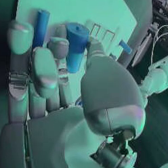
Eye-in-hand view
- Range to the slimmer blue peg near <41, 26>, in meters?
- ~0.077 m.
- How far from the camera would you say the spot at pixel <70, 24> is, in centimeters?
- ~11.2 cm.
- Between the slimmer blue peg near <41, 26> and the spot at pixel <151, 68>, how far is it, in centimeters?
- ~46.2 cm.
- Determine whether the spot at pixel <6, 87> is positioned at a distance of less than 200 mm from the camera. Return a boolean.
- True
